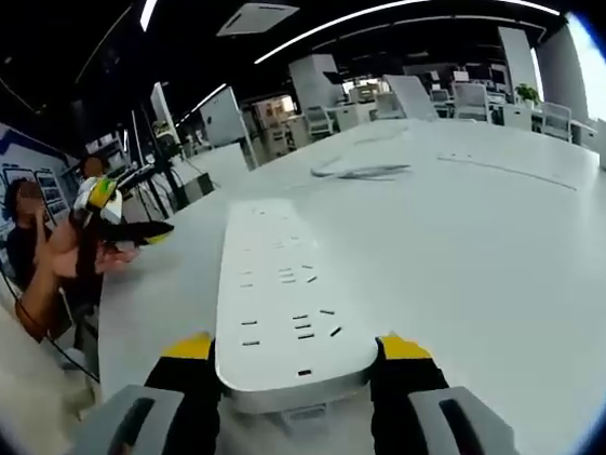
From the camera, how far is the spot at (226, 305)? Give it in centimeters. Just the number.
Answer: 11
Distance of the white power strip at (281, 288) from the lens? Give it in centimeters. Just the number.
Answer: 12
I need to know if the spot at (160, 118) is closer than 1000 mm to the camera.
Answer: No
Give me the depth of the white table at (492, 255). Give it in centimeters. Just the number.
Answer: 14
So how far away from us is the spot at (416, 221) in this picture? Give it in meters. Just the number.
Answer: 0.21
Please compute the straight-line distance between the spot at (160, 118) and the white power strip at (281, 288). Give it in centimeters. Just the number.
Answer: 373
